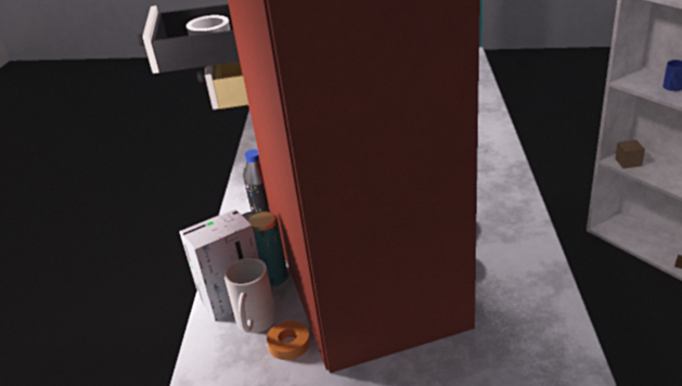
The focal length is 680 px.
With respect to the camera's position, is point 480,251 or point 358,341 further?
point 480,251

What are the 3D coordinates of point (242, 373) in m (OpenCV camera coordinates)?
(-0.154, 0.283, 1.066)

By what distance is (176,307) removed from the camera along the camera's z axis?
2540mm

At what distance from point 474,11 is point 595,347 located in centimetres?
56.4

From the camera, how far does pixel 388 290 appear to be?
0.989 meters

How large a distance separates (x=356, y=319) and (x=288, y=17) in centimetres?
46.5

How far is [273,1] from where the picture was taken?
72.6 cm

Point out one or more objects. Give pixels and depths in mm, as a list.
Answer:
- can (270, 246): 1177 mm
- bottle (255, 182): 1360 mm
- mug (251, 295): 1092 mm

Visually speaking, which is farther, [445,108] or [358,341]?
[358,341]

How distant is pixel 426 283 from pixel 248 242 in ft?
1.030

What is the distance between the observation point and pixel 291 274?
4.108ft

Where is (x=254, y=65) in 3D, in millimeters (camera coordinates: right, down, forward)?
(-124, -182, 986)

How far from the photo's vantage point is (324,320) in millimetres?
984

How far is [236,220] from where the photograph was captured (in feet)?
3.733

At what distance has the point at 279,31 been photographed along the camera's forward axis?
745mm

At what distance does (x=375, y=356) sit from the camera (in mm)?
1055

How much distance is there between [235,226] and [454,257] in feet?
1.207

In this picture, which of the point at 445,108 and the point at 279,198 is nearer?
the point at 445,108
